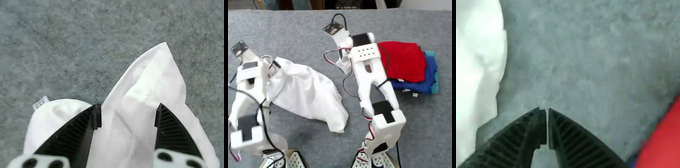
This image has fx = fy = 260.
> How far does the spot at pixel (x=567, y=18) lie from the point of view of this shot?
~190 mm
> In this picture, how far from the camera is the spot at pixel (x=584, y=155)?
~100 mm
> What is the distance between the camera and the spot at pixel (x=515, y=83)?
~202 mm
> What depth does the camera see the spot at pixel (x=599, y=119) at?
~217 mm
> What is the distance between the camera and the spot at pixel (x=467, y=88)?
~201 mm
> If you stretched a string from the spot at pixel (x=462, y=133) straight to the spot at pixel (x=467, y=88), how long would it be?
~40 mm
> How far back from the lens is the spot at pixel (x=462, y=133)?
~212 mm
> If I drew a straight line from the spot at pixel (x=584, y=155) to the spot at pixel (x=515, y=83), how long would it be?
~116 mm
